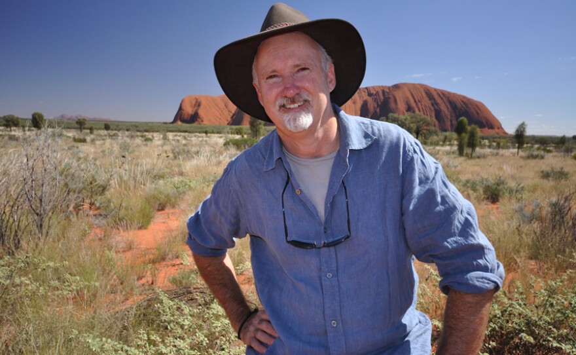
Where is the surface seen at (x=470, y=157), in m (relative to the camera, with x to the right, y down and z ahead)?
(13.19, -1.44, 23.20)

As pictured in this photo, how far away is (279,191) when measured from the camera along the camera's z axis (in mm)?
1516

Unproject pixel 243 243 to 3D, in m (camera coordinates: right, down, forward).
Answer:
(-0.64, 0.95, 4.64)

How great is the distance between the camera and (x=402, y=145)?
1.38m

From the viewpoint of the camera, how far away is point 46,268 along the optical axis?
3240 mm

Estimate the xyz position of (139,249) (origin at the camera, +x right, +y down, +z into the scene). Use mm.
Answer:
(-2084, 1012, 4504)

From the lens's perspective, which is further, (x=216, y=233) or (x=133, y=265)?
(x=133, y=265)

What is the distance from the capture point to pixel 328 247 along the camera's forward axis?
135 cm

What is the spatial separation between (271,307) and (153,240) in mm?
3886

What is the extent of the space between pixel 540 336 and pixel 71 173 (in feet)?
23.2

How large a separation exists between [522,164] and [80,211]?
68.8ft

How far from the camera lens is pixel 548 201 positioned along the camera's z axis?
6.35 m

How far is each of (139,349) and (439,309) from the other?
2.56 m

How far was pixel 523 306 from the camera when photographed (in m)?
2.54

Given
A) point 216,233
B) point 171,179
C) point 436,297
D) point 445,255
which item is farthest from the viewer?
point 171,179

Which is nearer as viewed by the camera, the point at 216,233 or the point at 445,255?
the point at 445,255

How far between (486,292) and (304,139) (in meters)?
0.96

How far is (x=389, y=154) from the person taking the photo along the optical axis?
4.54ft

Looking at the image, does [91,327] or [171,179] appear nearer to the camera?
[91,327]

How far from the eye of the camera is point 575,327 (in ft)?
7.43

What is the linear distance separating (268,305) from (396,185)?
2.76 feet

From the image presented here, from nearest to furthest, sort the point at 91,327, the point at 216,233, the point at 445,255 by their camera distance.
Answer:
the point at 445,255
the point at 216,233
the point at 91,327

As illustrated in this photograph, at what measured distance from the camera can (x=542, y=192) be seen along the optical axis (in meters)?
9.09
